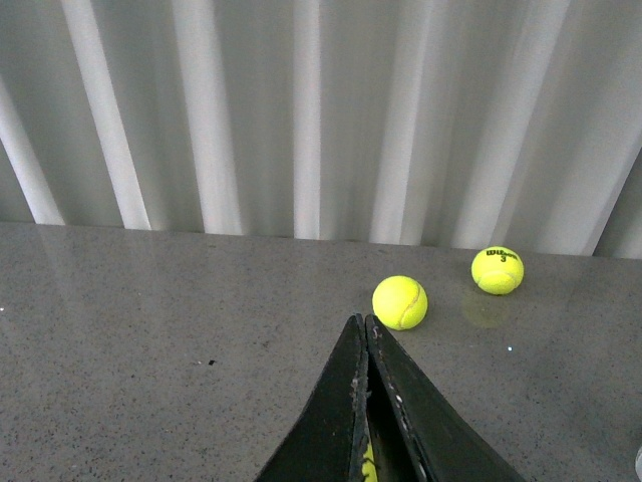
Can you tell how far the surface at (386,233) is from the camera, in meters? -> around 0.672 meters
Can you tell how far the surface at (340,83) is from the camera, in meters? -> around 0.550 meters
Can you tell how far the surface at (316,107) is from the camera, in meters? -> around 0.561 meters
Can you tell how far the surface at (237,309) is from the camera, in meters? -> around 0.521 meters
